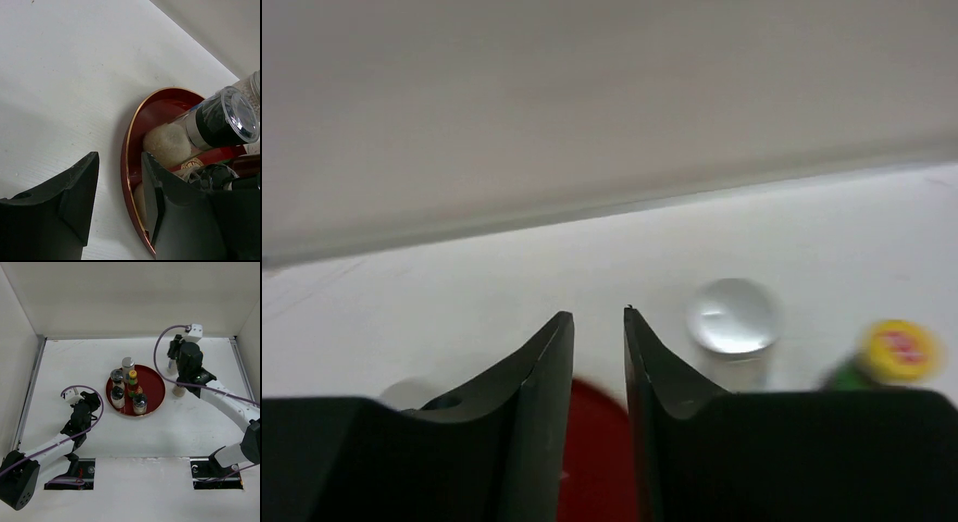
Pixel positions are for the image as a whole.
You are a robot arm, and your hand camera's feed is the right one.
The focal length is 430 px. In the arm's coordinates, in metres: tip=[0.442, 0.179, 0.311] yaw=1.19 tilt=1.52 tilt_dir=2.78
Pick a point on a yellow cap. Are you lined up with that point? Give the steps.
Yellow cap: at (898, 350)
Spot straight below the gripper: (688, 479)
Error right in the picture ≈ 0.131 m
Error up in the picture ≈ 0.021 m
Picture right, in the arm's axes = (cos(yaw), sin(yaw)) = (cos(1.19), sin(1.19)) = (0.372, 0.928)
Picture up, in the arm's axes = (-sin(yaw), cos(yaw)) = (-0.928, 0.372)
Move = error right × picture right + error up × picture up = 0.131 × (0.372, 0.928) + 0.021 × (-0.928, 0.372) = (0.029, 0.129) m
New position = tip + move = (0.442, 0.179) + (0.029, 0.129) = (0.471, 0.308) m
Length of the move = √(0.029² + 0.129²) = 0.132 m
Lined up (within 0.02 m)? 0.132 ≥ 0.02, so no
